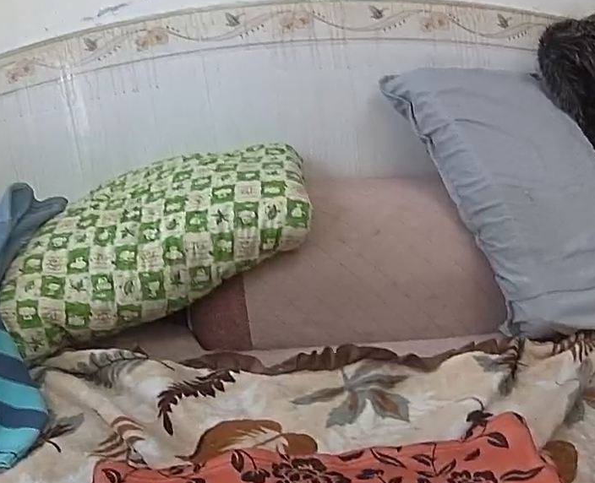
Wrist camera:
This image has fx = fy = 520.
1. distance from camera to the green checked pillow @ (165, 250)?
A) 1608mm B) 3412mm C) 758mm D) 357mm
C
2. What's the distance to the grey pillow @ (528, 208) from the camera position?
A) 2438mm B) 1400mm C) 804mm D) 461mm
C
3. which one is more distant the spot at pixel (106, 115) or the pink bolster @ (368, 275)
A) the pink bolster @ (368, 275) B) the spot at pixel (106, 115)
B
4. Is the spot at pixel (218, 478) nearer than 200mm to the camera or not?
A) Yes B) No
B
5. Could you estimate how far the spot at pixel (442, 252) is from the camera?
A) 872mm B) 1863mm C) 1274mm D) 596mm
A
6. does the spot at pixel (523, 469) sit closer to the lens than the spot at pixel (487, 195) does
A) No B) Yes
B
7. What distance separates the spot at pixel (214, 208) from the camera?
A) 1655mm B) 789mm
B
